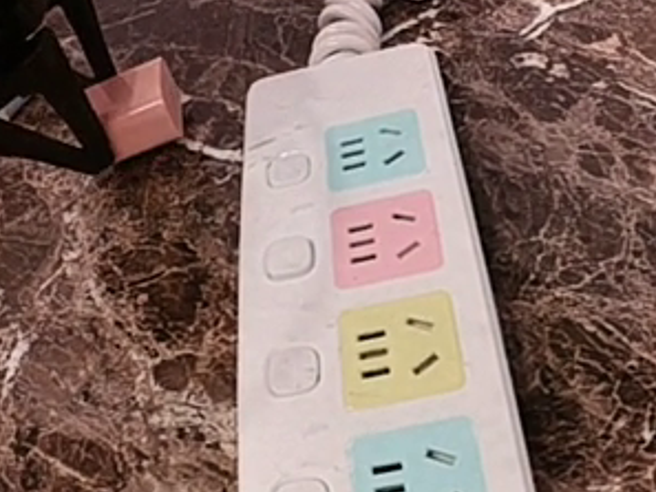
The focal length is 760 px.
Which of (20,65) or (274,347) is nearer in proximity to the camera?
(274,347)

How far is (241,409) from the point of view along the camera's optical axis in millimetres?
213

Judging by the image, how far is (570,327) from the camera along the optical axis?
0.766 feet

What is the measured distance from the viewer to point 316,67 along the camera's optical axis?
0.306 meters

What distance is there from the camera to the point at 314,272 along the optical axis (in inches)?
9.35

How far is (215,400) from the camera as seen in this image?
253mm

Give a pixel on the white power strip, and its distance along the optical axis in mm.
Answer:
[394,460], 190 mm

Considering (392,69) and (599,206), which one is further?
(392,69)

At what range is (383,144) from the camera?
266 mm

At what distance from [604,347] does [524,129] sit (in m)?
0.107

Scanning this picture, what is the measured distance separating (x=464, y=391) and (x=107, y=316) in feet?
0.516

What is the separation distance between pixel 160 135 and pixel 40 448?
146mm

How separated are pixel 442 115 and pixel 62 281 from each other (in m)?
0.171

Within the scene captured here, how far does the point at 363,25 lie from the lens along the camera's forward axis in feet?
1.066

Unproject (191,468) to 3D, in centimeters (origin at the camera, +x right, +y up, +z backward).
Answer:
(-4.6, -7.2, -23.9)

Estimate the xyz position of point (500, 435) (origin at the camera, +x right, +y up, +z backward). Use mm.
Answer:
(44, -49, -186)

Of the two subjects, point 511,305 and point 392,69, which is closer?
point 511,305

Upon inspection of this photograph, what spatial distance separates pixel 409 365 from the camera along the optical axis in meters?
0.207
